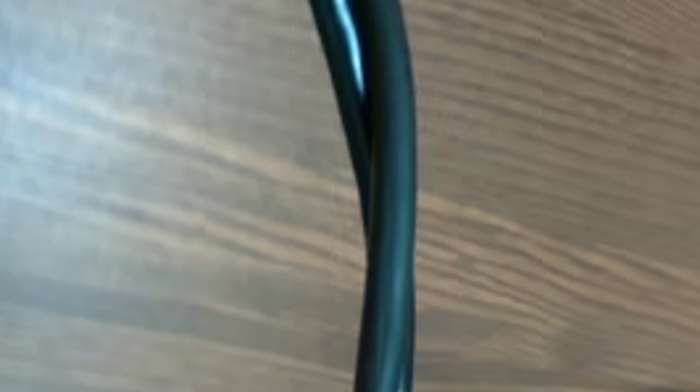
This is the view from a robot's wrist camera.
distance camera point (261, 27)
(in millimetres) 369 mm.
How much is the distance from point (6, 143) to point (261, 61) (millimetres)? 108 mm.
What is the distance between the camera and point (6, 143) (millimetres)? 319 mm.
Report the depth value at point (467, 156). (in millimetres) 425 mm.
